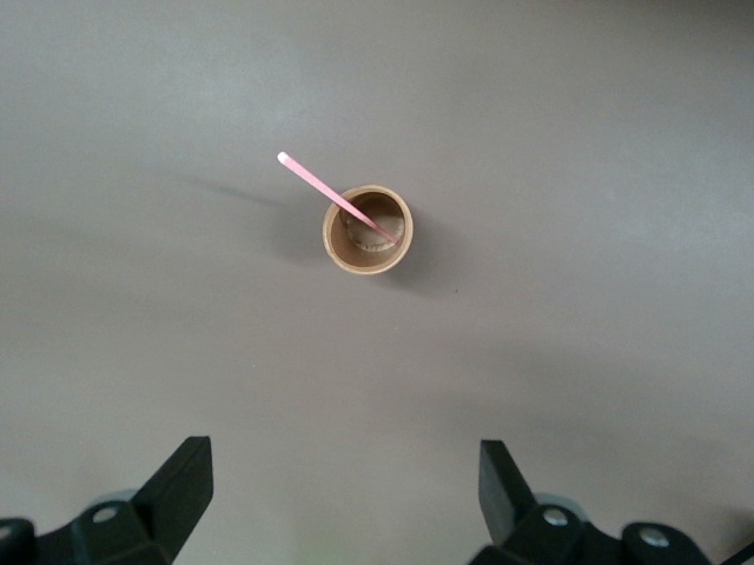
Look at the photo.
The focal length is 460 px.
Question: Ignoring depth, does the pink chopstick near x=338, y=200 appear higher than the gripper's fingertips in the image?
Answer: Yes

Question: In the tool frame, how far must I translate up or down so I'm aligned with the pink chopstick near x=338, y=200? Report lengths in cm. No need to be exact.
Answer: Up 10 cm

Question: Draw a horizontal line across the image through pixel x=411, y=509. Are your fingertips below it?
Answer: No

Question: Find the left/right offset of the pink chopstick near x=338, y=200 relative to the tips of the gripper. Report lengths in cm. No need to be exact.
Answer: Left 2 cm

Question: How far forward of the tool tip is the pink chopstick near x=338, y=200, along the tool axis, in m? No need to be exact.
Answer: 0.25 m

